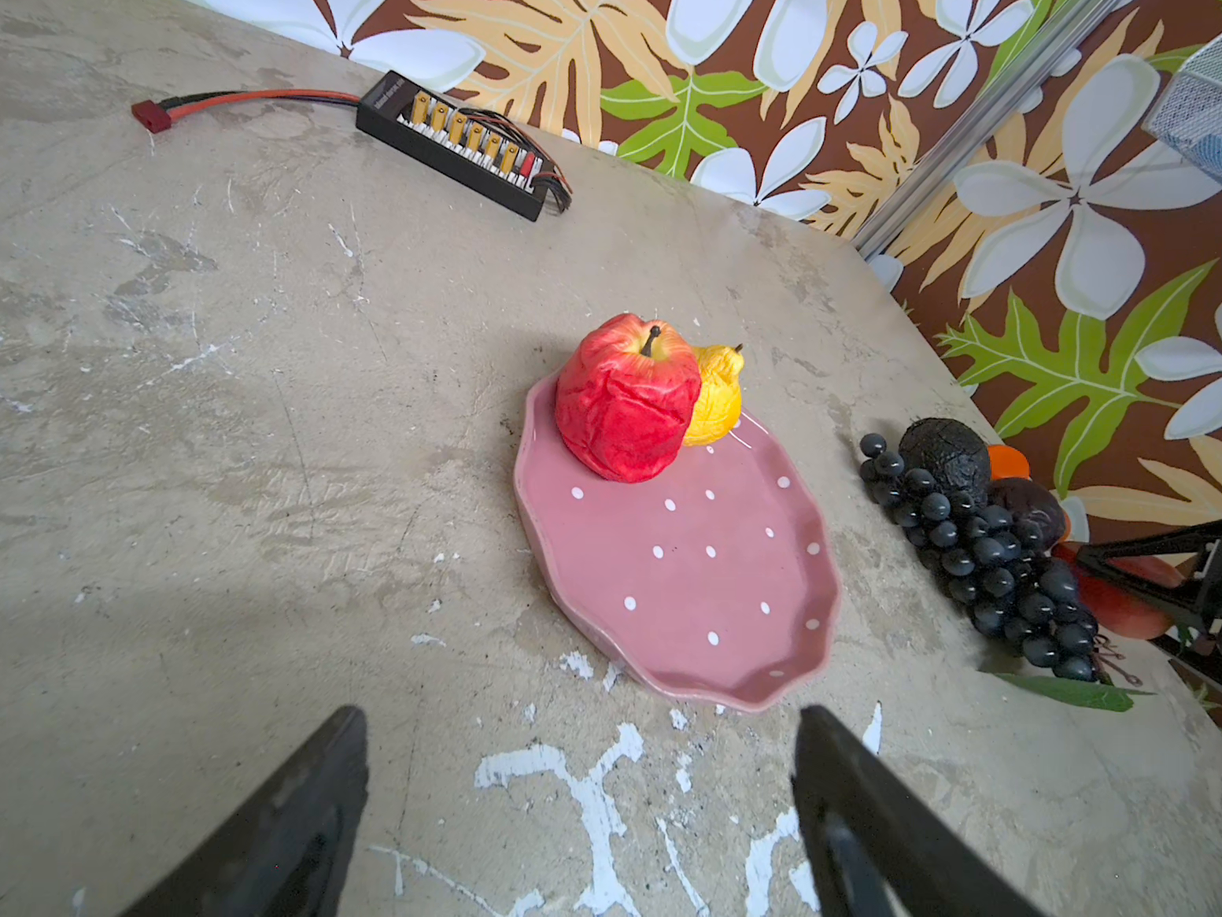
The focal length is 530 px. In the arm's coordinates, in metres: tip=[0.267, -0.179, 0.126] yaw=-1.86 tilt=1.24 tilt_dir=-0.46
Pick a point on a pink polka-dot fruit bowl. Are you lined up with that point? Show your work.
Pink polka-dot fruit bowl: at (688, 567)
Spot straight below the gripper: (424, 831)
Error right in the picture ≈ 0.110 m
Error up in the picture ≈ 0.109 m
Picture right, in the arm's axes = (cos(yaw), sin(yaw)) = (cos(-1.86), sin(-1.86)) = (-0.285, -0.958)
Picture up, in the arm's axes = (-sin(yaw), cos(yaw)) = (0.958, -0.285)
Move = error right × picture right + error up × picture up = 0.110 × (-0.285, -0.958) + 0.109 × (0.958, -0.285) = (0.073, -0.136) m
Goal = tip + move = (0.267, -0.179) + (0.073, -0.136) = (0.340, -0.315) m
Distance to move = √(0.073² + (-0.136)²) = 0.154 m
Lined up (within 0.02 m)? 0.154 ≥ 0.02, so no
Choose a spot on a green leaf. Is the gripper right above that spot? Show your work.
Green leaf: at (1076, 692)
Spot straight below the gripper: (424, 831)
Error right in the picture ≈ 0.380 m
Error up in the picture ≈ 0.082 m
Picture right, in the arm's axes = (cos(yaw), sin(yaw)) = (cos(-1.86), sin(-1.86)) = (-0.285, -0.958)
Picture up, in the arm's axes = (-sin(yaw), cos(yaw)) = (0.958, -0.285)
Move = error right × picture right + error up × picture up = 0.380 × (-0.285, -0.958) + 0.082 × (0.958, -0.285) = (-0.030, -0.387) m
Goal = tip + move = (0.267, -0.179) + (-0.030, -0.387) = (0.237, -0.566) m
Distance to move = √((-0.030)² + (-0.387)²) = 0.388 m
Lined up (within 0.02 m)? 0.388 ≥ 0.02, so no
